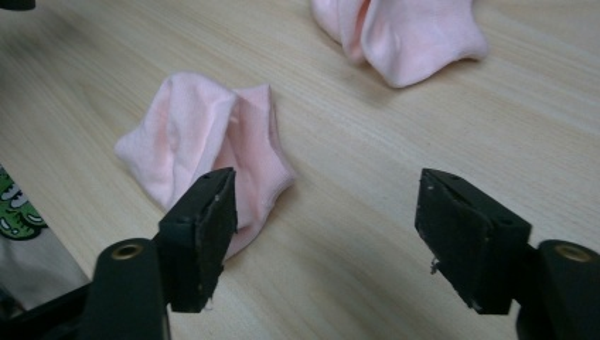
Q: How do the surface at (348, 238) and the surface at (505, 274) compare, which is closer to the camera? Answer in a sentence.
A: The surface at (505, 274) sits closer.
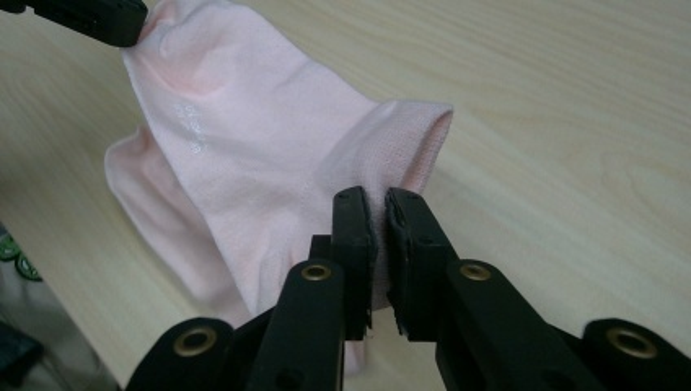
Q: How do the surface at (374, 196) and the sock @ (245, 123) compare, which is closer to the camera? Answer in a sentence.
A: The surface at (374, 196) sits closer.
